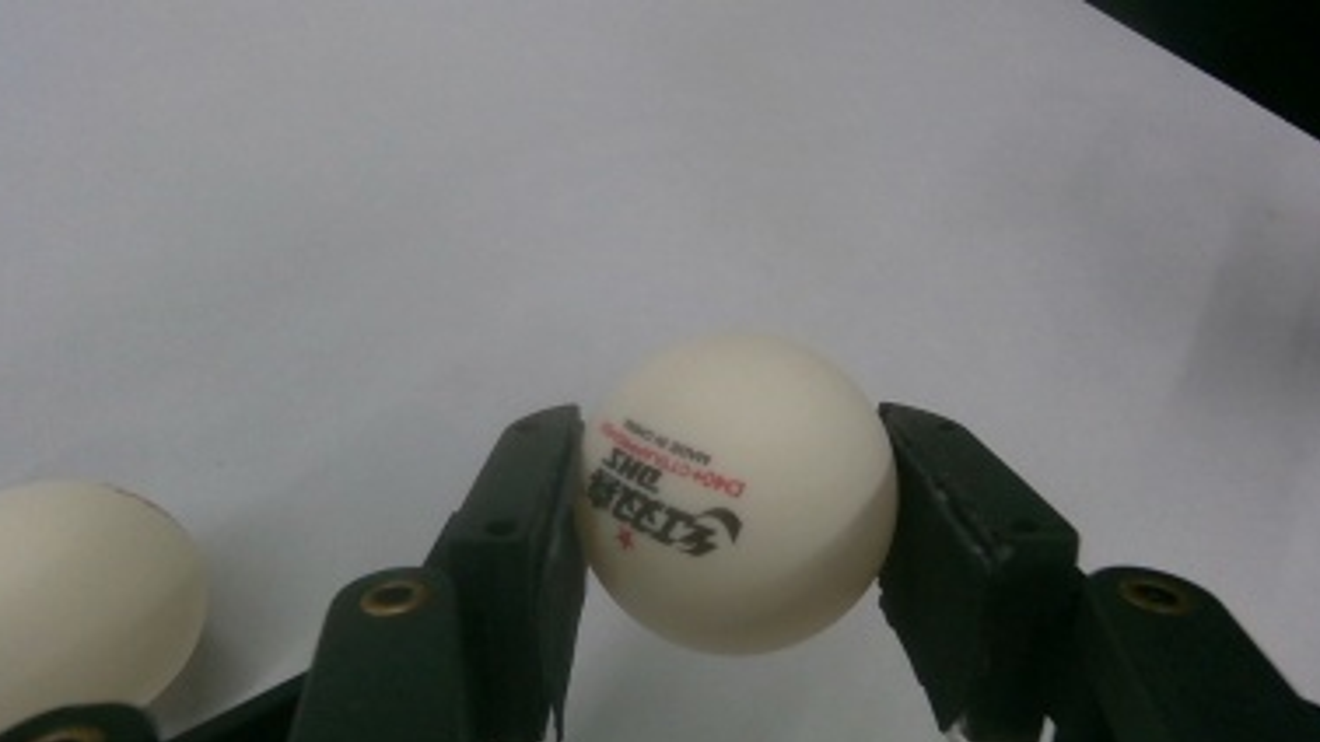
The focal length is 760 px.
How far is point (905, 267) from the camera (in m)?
0.239
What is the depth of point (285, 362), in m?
0.171
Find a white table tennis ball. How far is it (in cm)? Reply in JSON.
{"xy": [57, 586], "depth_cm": 10.6}
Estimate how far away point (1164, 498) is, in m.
0.215
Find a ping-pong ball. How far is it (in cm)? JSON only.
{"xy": [740, 470], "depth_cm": 6.8}
